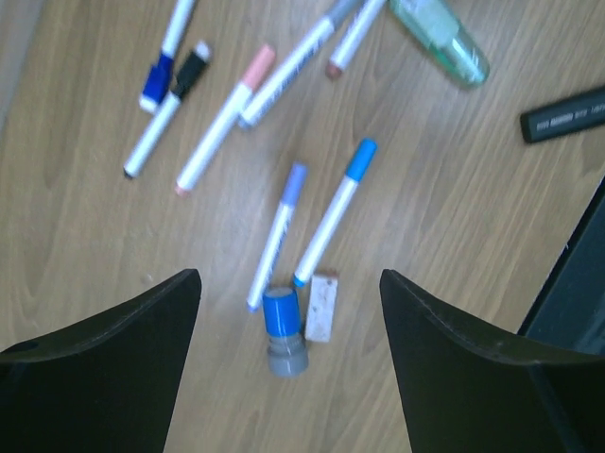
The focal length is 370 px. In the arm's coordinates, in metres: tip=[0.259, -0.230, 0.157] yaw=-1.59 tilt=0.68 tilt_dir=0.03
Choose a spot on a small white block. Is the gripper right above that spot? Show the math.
Small white block: pixel (324, 285)
Spot straight below the gripper: (304, 220)
Error right in the image: about 0.016 m
Error up in the image: about -0.050 m
Image right, in the arm's axes = (cos(yaw), sin(yaw)) = (cos(-1.59), sin(-1.59)) = (-0.019, -1.000)
Image up, in the arm's axes = (-sin(yaw), cos(yaw)) = (1.000, -0.019)
Move = error right * image right + error up * image up = 0.016 * (-0.019, -1.000) + (-0.050) * (1.000, -0.019) = (-0.050, -0.015) m
Goal = tip + move = (0.259, -0.230) + (-0.050, -0.015) = (0.209, -0.245) m
Distance to move = sqrt((-0.050)^2 + (-0.015)^2) = 0.052 m
Lined up (within 0.02 m)? 0.052 >= 0.02, so no
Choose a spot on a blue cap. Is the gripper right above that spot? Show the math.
Blue cap: pixel (360, 162)
Spot straight below the gripper: (304, 220)
Error right in the image: about 0.041 m
Error up in the image: about 0.044 m
Image right, in the arm's axes = (cos(yaw), sin(yaw)) = (cos(-1.59), sin(-1.59)) = (-0.019, -1.000)
Image up, in the arm's axes = (-sin(yaw), cos(yaw)) = (1.000, -0.019)
Move = error right * image right + error up * image up = 0.041 * (-0.019, -1.000) + 0.044 * (1.000, -0.019) = (0.043, -0.042) m
Goal = tip + move = (0.259, -0.230) + (0.043, -0.042) = (0.302, -0.272) m
Distance to move = sqrt(0.043^2 + (-0.042)^2) = 0.060 m
Lined up (within 0.02 m)? 0.060 >= 0.02, so no
